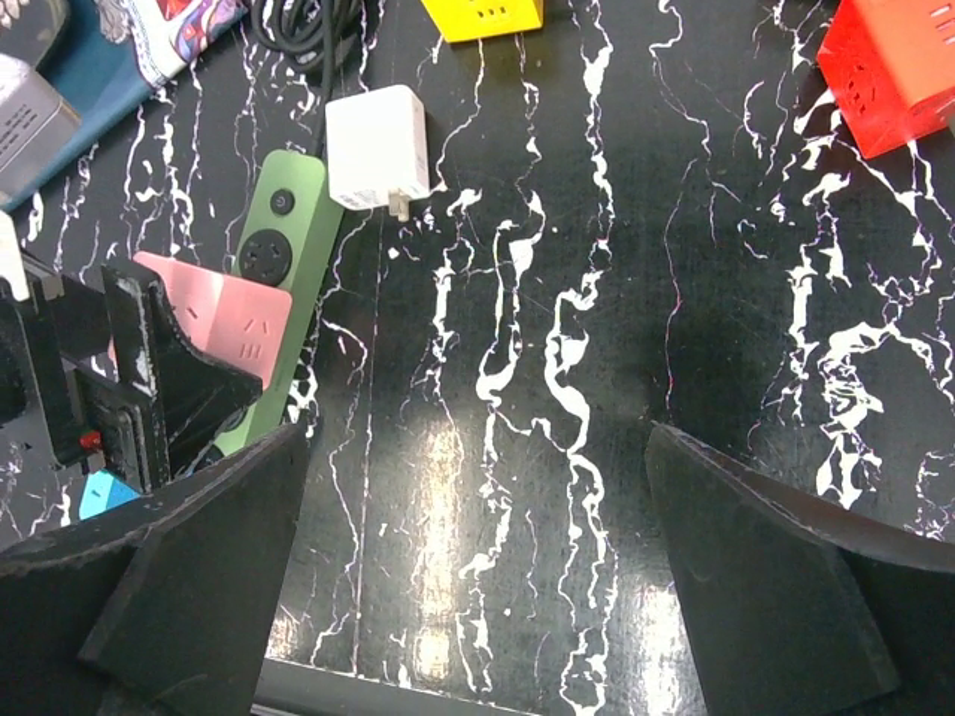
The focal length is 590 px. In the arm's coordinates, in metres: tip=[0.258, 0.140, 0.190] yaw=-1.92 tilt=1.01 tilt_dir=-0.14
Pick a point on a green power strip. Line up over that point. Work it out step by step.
Green power strip: pixel (290, 231)
Where the gripper would land: (584, 431)
Gap right in the picture ≈ -0.163 m
Gap up in the picture ≈ 0.118 m
Picture right, in the arm's axes = (cos(yaw), sin(yaw)) = (cos(-1.92), sin(-1.92)) = (-0.342, -0.940)
Picture up, in the arm's axes = (-sin(yaw), cos(yaw)) = (0.940, -0.342)
Move = gap right × picture right + gap up × picture up = -0.163 × (-0.342, -0.940) + 0.118 × (0.940, -0.342) = (0.167, 0.113) m
Goal = tip + move = (0.258, 0.140) + (0.167, 0.113) = (0.425, 0.253) m
Length of the move = √(0.167² + 0.113²) = 0.202 m
Lined up before moving (within 0.02 m)? 0.202 ≥ 0.02, so no
